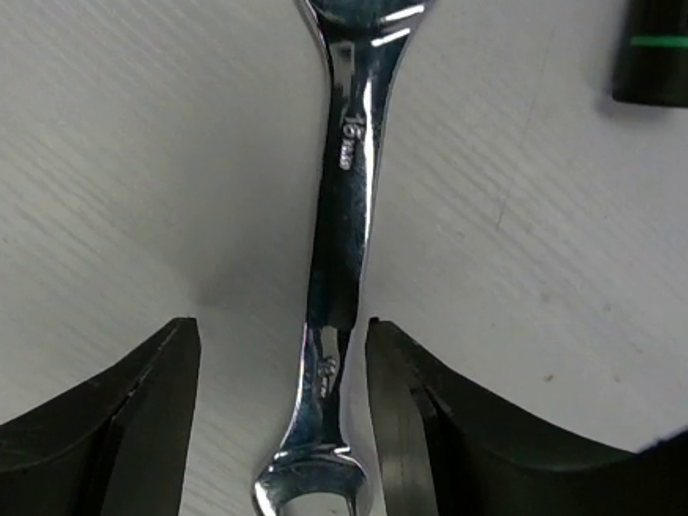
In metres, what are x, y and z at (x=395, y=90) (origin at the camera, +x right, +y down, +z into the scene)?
(0.011, -0.038, 0.140)

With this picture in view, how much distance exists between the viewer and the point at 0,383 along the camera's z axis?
15.3 centimetres

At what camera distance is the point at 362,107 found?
13.9 cm

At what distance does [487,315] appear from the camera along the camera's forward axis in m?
0.17

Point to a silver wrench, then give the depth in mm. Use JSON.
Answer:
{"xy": [344, 187], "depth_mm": 145}

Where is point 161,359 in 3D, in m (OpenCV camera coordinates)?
(-0.033, 0.018, 0.110)

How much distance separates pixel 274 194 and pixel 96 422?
76 millimetres

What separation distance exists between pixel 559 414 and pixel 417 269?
64mm

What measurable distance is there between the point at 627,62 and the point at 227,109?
88mm

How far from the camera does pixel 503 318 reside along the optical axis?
167 millimetres

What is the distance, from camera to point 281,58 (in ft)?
0.44

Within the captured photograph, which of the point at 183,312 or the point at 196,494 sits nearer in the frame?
the point at 183,312

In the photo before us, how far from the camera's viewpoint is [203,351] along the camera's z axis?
0.16m

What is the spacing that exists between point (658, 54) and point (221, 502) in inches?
6.22

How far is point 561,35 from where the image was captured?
0.461 ft

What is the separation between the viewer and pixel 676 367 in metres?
0.18

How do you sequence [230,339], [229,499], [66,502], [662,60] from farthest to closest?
1. [229,499]
2. [230,339]
3. [662,60]
4. [66,502]

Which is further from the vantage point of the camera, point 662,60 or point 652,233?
point 652,233
